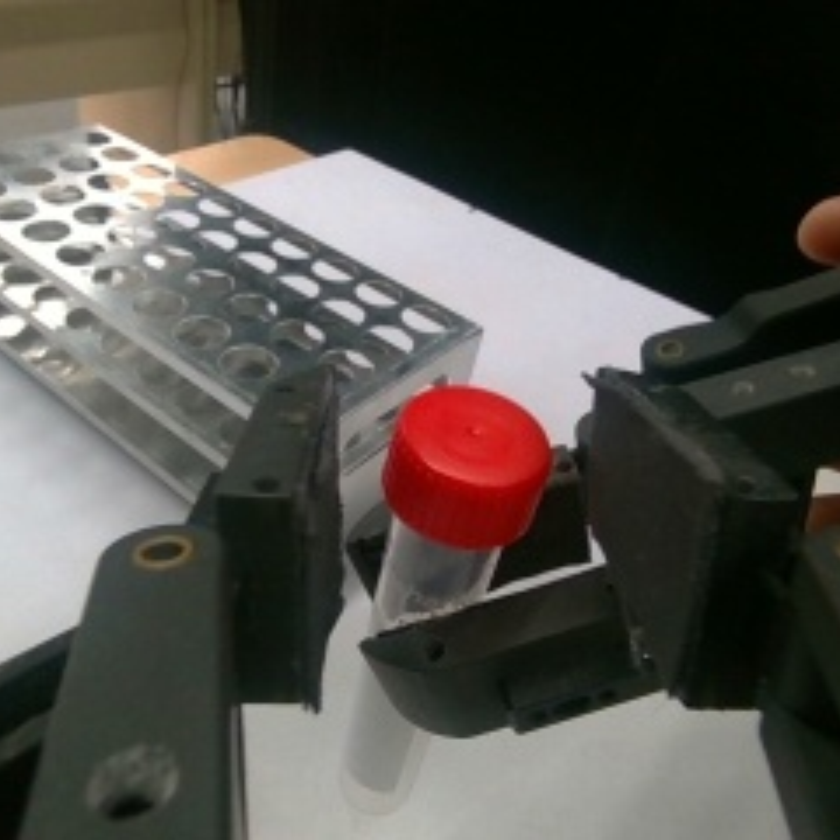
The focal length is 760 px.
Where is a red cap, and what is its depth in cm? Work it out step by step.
Location: (463, 463)
Edges: (398, 441), (538, 495)
Span in pixels = √((538 − 398)² + (495 − 441)²) = 150 px
Real span ≈ 1.9 cm
Depth = focal length × real span / span in pixels = 760 × 1.9 / 150 = 9.6 cm
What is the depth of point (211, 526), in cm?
8.1
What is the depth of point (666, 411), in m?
0.10
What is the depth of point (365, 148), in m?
1.46
